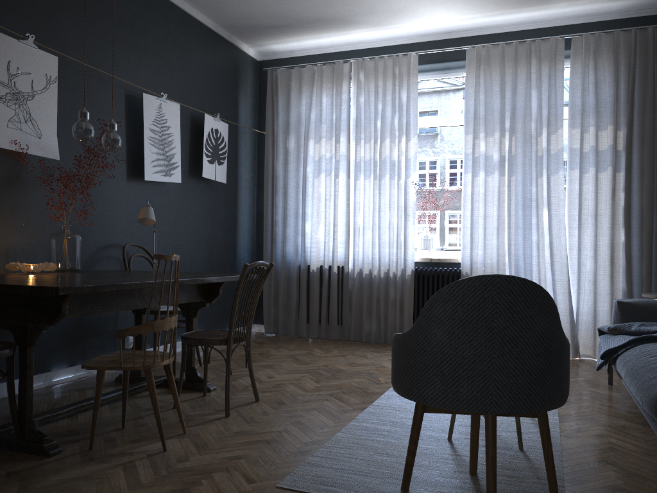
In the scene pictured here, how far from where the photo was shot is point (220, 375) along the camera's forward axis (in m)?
3.98

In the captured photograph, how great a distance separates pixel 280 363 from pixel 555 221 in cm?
264

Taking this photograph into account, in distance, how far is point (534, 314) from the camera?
182 centimetres

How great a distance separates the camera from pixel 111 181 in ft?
13.6

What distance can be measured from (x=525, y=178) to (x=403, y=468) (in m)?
3.43

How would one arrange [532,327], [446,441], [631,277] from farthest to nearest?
[631,277], [446,441], [532,327]

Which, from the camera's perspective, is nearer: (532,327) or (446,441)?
(532,327)

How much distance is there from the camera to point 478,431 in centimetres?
222

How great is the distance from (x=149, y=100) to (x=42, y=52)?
3.28 feet

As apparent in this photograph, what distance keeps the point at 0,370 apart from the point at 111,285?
2.03 feet

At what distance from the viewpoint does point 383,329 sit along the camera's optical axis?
5.48 m

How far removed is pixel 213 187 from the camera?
5408 millimetres

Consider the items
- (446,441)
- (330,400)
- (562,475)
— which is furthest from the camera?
(330,400)

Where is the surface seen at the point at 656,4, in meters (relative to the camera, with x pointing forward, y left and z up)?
(4.78, -2.76, 2.11)

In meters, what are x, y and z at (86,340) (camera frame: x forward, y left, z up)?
(3.93, 1.67, -0.59)

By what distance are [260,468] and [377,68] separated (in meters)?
4.26

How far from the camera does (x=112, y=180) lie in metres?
4.15

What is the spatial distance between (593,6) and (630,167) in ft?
4.65

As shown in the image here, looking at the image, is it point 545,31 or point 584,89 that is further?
point 545,31

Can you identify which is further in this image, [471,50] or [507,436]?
[471,50]

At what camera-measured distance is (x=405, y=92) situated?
546 cm

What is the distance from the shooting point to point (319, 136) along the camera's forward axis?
5.74 metres

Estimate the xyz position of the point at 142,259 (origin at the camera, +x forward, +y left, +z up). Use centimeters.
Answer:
(447, 146, -3)
